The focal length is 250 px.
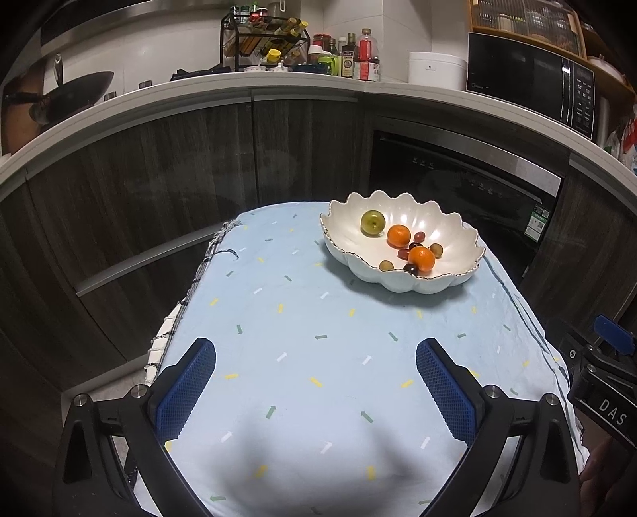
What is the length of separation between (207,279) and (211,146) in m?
0.340

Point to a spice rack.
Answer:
[262, 41]

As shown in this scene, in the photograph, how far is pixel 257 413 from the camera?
0.693 feet

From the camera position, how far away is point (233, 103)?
1.495 ft

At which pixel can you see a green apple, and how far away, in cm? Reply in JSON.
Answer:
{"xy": [372, 223], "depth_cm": 44.8}

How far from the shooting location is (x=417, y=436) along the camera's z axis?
0.186 meters

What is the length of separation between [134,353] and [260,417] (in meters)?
0.684

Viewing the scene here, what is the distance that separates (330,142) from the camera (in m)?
0.684

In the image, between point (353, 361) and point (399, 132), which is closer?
point (353, 361)

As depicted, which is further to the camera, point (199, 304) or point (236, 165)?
point (236, 165)

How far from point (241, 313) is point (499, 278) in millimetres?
449

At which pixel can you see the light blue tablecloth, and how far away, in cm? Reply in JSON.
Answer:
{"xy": [310, 338], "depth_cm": 29.1}

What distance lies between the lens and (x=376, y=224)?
447mm

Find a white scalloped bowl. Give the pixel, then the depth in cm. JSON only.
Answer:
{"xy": [458, 239], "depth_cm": 40.8}

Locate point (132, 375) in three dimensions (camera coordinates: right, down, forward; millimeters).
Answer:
(-651, 374, 633)

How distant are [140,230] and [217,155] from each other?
26.4 centimetres

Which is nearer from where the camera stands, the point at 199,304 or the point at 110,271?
the point at 199,304

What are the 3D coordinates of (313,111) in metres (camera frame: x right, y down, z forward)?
(-0.004, -0.451, 0.587)

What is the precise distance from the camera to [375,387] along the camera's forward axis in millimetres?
237

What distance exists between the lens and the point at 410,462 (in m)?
0.165

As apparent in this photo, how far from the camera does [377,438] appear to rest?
189 millimetres
